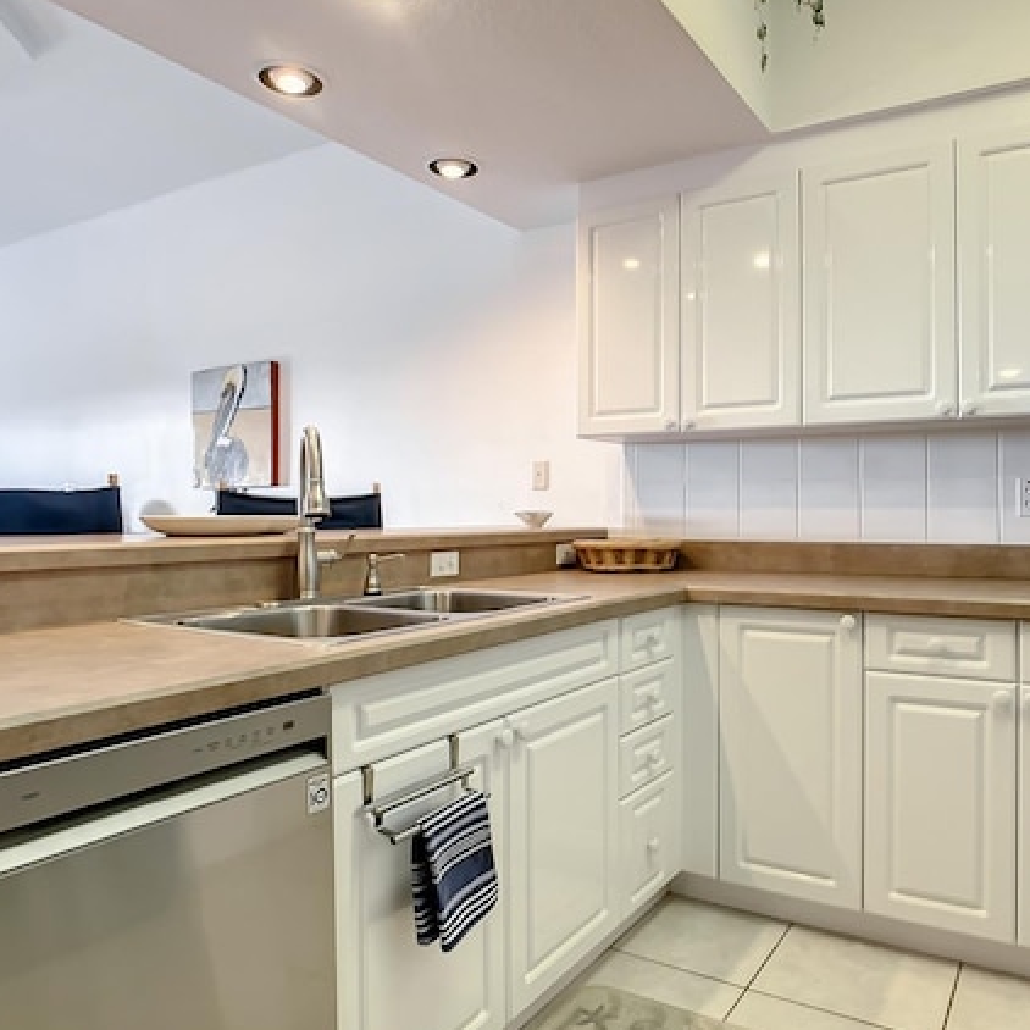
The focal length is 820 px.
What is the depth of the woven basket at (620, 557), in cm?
265.6
